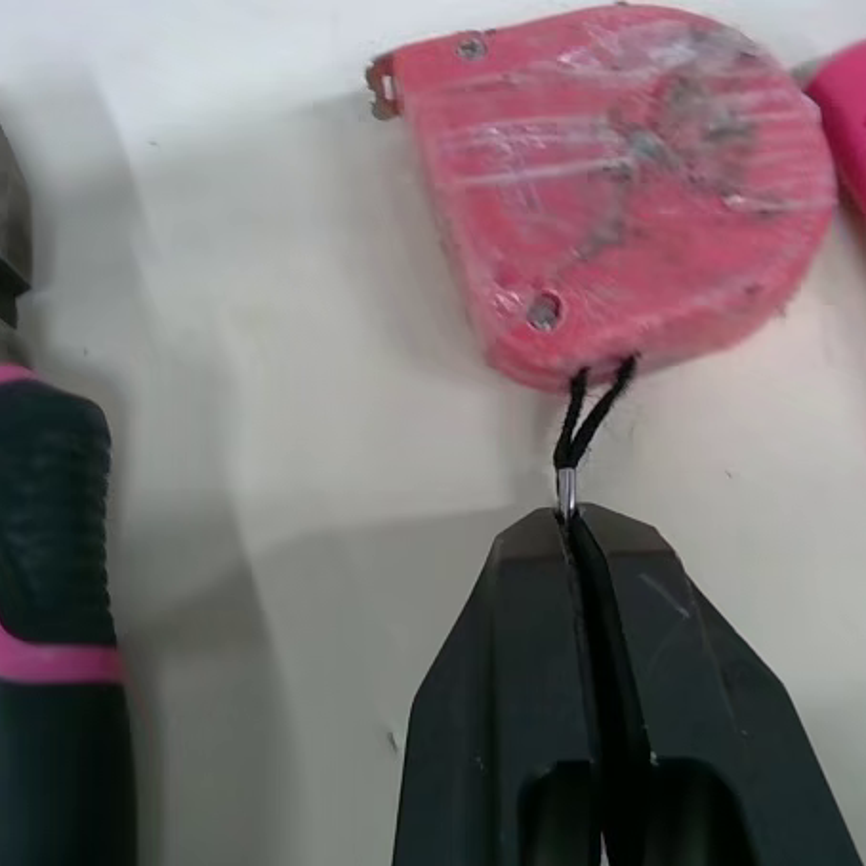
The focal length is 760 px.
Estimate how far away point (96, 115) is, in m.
0.130
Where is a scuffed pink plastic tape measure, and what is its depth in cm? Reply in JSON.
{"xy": [630, 170], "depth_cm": 10.9}
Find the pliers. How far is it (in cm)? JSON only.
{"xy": [2, 453], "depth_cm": 8.6}
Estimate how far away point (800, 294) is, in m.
0.117
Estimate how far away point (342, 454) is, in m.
0.107
